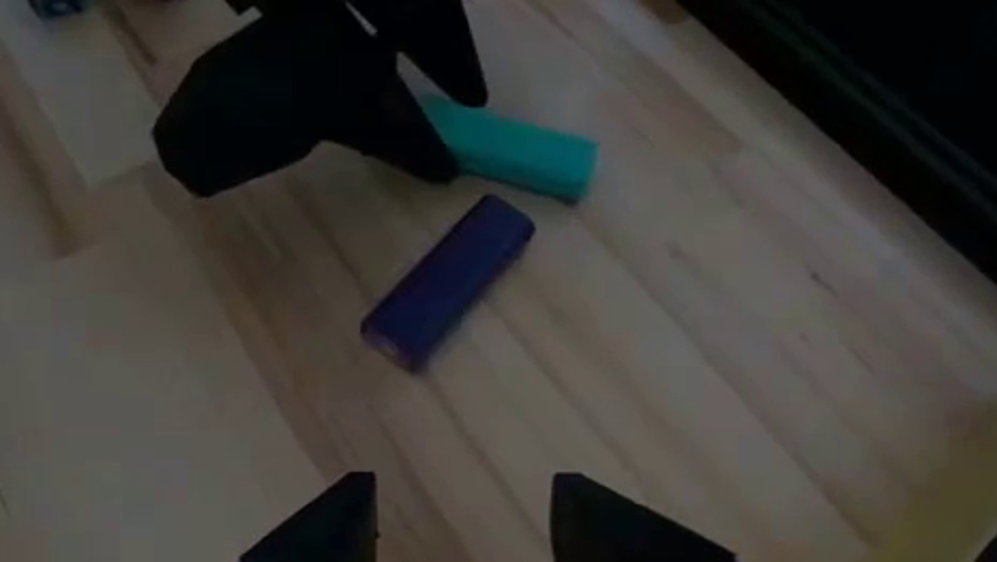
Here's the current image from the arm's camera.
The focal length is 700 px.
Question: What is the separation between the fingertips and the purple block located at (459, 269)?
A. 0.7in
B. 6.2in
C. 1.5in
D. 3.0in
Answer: B

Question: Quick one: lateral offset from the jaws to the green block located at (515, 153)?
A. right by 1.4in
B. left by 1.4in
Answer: A

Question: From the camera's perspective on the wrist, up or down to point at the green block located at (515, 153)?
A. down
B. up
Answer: B

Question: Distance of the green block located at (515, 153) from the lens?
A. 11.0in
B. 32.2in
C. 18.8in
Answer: A

